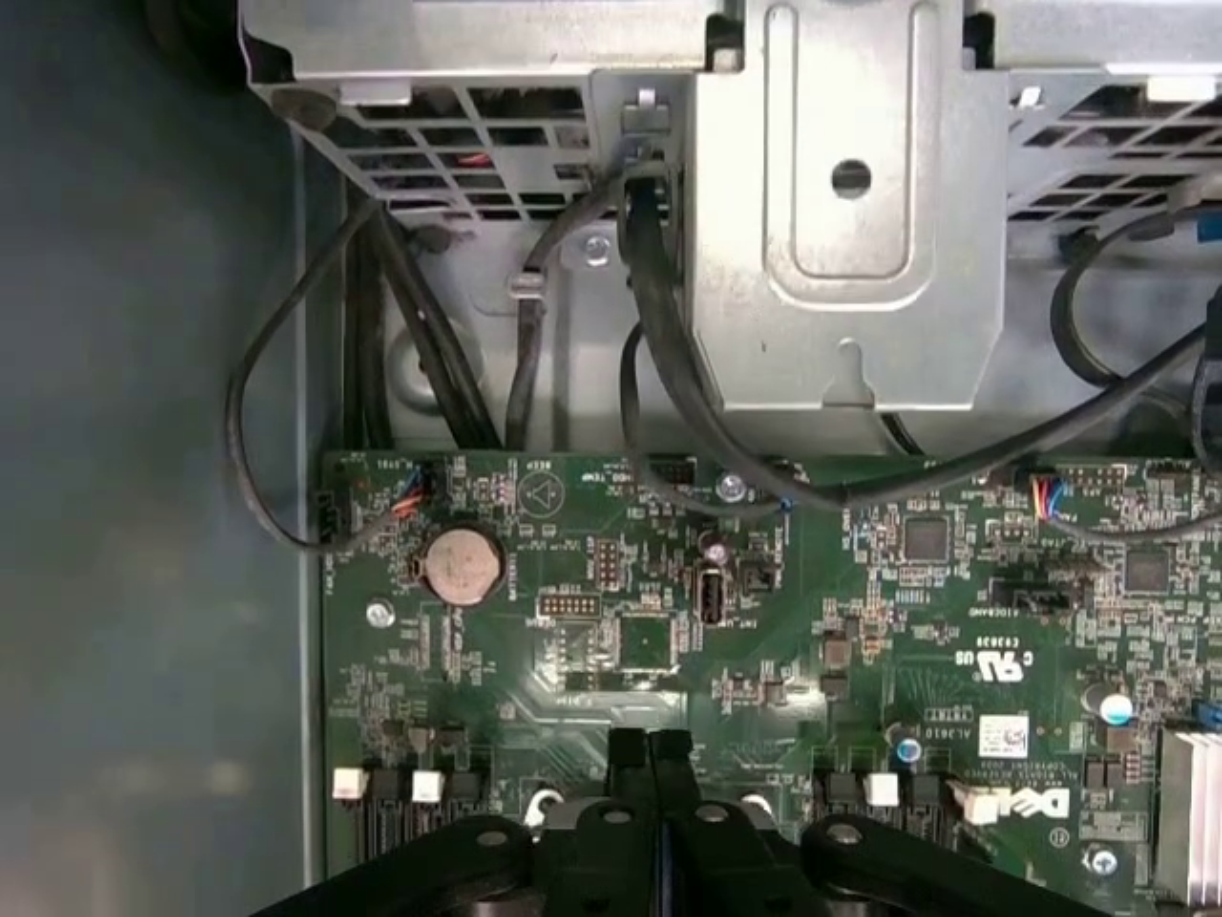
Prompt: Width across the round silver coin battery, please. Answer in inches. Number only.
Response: 0.8

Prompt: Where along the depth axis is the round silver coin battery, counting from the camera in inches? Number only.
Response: 7.8

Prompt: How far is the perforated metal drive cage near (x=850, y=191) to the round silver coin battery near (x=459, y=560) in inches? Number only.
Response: 5.1

